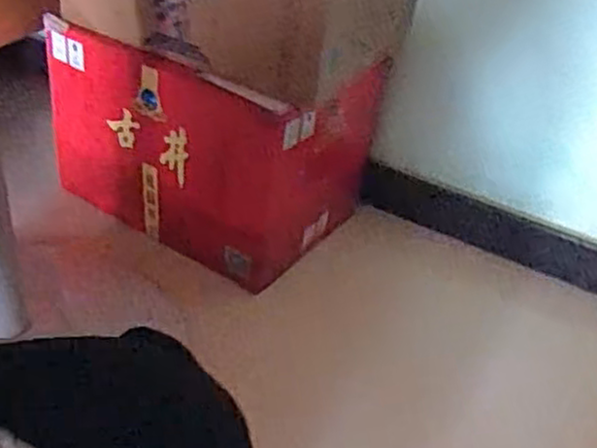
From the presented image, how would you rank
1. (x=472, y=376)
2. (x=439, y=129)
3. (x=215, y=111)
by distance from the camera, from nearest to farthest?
(x=215, y=111)
(x=472, y=376)
(x=439, y=129)

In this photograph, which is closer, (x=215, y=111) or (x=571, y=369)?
(x=215, y=111)

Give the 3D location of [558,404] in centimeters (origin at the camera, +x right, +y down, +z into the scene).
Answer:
(34.2, 23.7, 99.2)

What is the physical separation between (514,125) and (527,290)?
0.25 metres

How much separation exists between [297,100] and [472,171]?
1.301 ft

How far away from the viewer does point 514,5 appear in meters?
1.09

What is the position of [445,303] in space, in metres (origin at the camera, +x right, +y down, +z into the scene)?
(0.214, 0.116, 1.096)

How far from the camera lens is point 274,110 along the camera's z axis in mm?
869

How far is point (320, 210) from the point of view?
104.0cm

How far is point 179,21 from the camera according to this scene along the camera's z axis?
0.91m

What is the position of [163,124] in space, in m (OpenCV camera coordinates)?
(-0.175, -0.129, 0.970)

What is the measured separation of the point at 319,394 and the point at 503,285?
34.3cm

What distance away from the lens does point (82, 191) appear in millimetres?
1156

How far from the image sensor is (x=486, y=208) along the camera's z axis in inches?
46.09

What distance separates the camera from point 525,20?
109.7 centimetres

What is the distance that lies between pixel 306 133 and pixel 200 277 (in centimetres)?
27.7

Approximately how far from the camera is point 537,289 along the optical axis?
3.711ft

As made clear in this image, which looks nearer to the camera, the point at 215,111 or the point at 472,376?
the point at 215,111

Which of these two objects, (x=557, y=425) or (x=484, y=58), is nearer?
(x=557, y=425)

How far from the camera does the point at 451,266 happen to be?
1.14 meters

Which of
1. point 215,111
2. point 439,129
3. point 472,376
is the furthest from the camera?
point 439,129

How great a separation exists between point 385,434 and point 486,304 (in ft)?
0.87

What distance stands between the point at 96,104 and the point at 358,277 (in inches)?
17.13
